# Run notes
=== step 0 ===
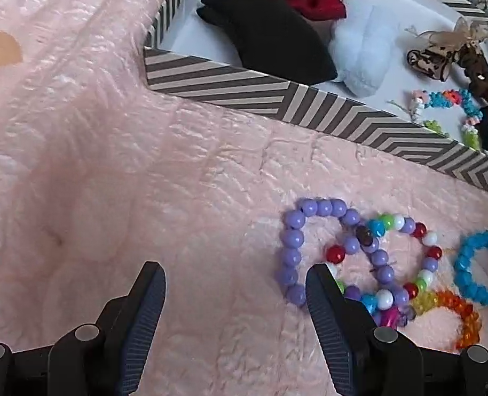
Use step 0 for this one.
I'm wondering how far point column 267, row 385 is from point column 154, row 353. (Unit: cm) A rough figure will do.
about 5 cm
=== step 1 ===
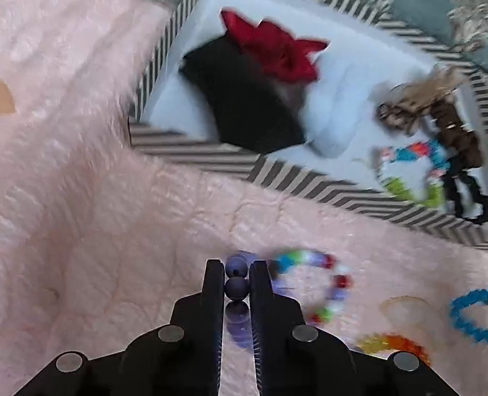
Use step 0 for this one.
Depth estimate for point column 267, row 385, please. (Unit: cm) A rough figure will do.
about 13 cm
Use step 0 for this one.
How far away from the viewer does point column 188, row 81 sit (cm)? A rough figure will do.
about 17 cm
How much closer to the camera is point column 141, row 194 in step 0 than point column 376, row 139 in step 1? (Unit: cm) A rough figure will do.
10 cm
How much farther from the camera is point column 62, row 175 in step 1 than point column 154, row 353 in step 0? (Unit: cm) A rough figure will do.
4 cm
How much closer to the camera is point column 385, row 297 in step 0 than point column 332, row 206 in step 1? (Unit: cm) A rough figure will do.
7 cm
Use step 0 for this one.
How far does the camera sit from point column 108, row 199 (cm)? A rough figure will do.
about 14 cm
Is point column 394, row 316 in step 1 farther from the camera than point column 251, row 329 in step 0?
yep
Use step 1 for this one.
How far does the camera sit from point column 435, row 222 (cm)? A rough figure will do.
about 21 cm
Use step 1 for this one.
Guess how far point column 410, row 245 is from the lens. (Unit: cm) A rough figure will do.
about 22 cm
